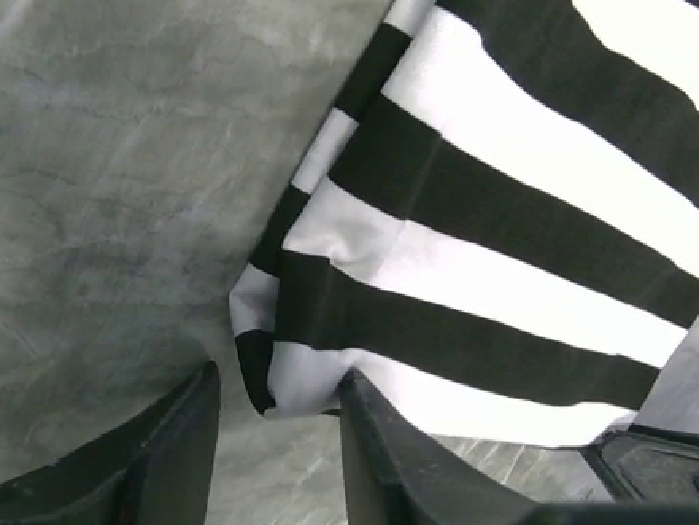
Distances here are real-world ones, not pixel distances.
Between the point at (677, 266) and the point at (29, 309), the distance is 21cm.
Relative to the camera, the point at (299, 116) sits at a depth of 13cm.
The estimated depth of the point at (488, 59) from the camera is 14cm.
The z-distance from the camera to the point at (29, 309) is 12cm.
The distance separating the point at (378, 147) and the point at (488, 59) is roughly 3cm.
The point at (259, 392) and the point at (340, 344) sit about 2cm from each other.
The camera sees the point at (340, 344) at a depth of 15cm.
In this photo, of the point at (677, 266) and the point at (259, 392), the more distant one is the point at (677, 266).
